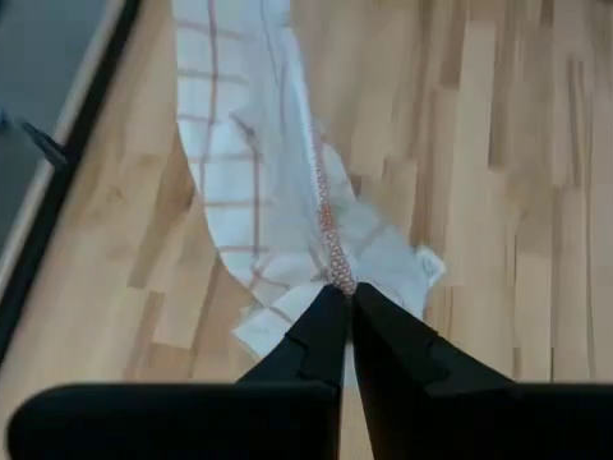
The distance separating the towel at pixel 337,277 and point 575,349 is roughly 489 millimetres.
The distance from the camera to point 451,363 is 64 millimetres.
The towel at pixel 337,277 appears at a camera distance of 108 millimetres.
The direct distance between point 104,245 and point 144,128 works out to 158 millimetres.
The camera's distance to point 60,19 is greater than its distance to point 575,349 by 1201 millimetres.
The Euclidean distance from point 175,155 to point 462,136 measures 374 millimetres.
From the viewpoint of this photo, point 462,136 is 548 millimetres away.
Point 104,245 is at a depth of 480 millimetres.
